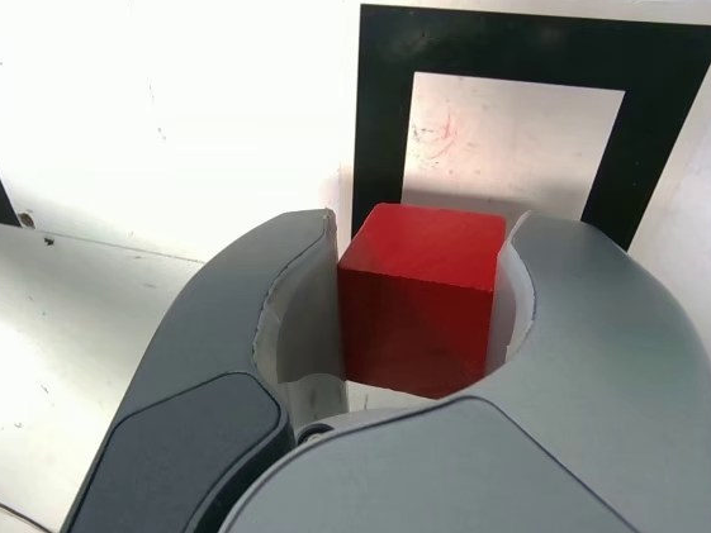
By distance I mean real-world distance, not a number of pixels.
- d(pixel <365, 58>, pixel <619, 407>): 0.128 m
- nearer to lens (pixel <155, 294> / pixel <365, 58>): pixel <365, 58>
- pixel <352, 188> distance to camera: 0.183 m
- range to pixel <107, 356>: 0.286 m
- pixel <261, 398> distance to camera: 0.071 m
